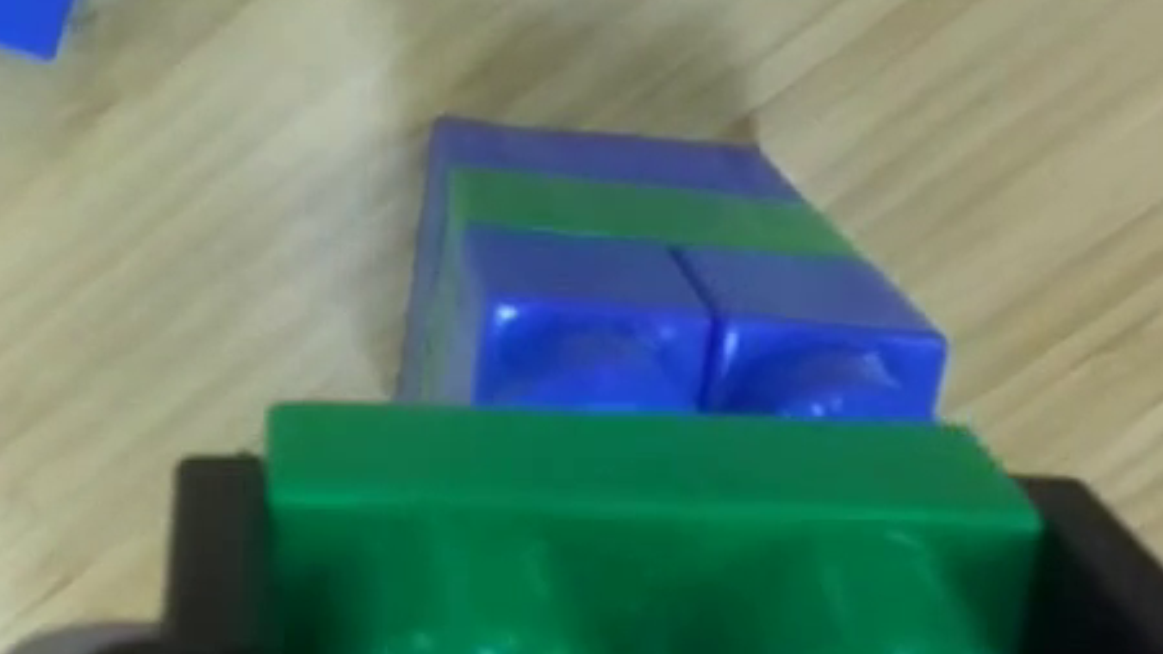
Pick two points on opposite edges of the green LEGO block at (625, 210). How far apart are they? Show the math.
Physical size ≈ 6.3 cm
Opposite edges: (447, 200), (829, 222)
Size in pixels = √((829 − 447)² + (222 − 200)²) = 383 px
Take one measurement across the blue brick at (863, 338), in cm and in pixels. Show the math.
Physical size ≈ 3.1 cm
Opposite edges: (718, 331), (945, 343)
Size in pixels = √((945 − 718)² + (343 − 331)²) = 227 px
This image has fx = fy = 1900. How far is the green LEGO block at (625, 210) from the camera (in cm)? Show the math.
Distance = focal length × physical size / size in pixels = 1900 × 6.3 / 383 = 31.3 cm
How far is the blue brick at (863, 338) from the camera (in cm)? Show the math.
Distance = focal length × physical size / size in pixels = 1900 × 3.1 / 227 = 25.9 cm
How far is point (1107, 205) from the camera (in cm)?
37.1
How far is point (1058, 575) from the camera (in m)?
0.151
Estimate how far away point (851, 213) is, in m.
0.373
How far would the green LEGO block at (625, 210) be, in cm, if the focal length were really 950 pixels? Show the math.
Distance = focal length × physical size / size in pixels = 950 × 6.3 / 383 = 15.6 cm
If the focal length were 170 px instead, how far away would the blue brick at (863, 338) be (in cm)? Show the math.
Distance = focal length × physical size / size in pixels = 170 × 3.1 / 227 = 2.3 cm
